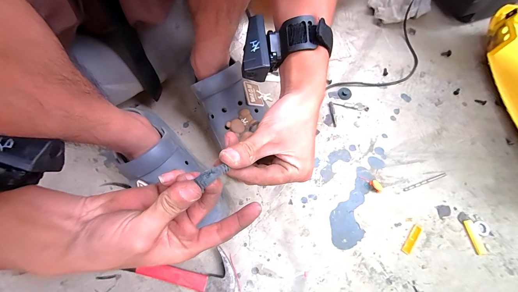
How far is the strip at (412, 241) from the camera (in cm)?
35.8
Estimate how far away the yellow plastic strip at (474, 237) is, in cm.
35.6
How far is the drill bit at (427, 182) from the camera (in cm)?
38.6
